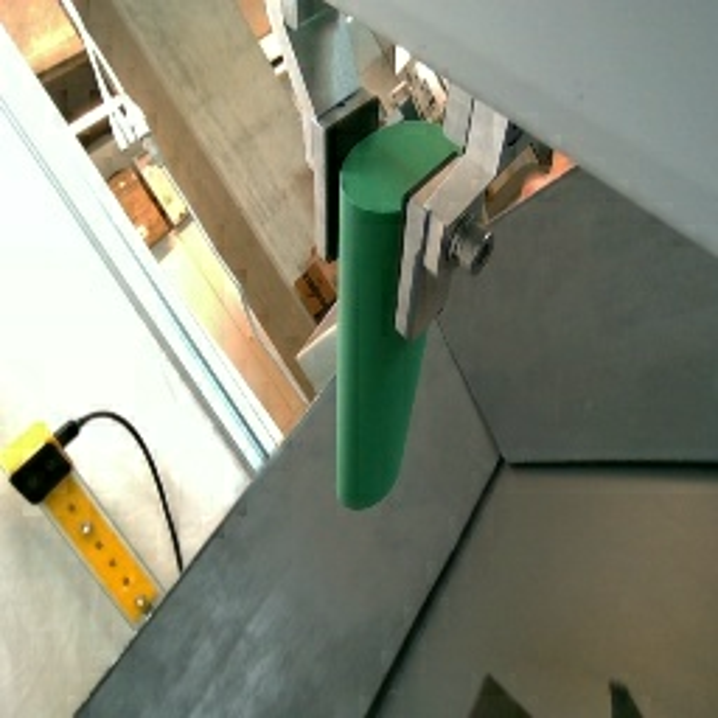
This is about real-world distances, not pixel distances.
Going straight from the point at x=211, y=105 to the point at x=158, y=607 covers 303.4 cm.
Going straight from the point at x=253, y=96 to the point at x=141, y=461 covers 306.4 cm.
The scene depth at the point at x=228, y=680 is 38.2 cm.
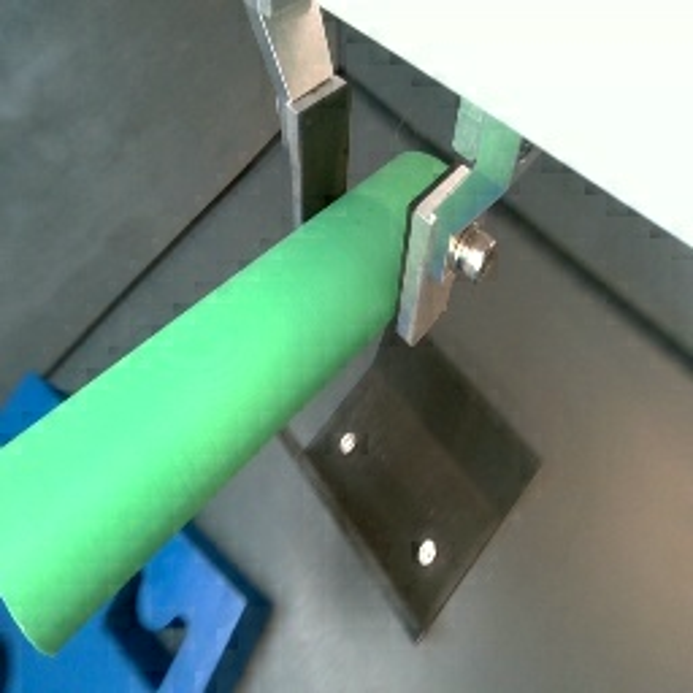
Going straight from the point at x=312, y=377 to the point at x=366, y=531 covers 17.4 cm.
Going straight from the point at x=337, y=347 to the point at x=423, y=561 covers 17.1 cm.
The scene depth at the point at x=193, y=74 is 38.4 cm.
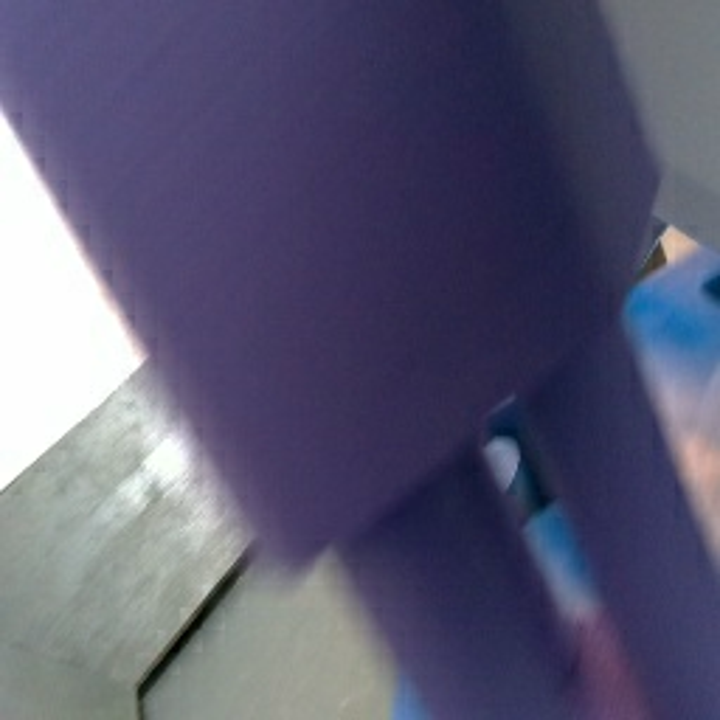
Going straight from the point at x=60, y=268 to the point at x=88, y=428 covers 17.8 cm.
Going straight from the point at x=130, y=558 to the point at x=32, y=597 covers 7.4 cm.
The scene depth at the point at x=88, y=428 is 41.0 cm.
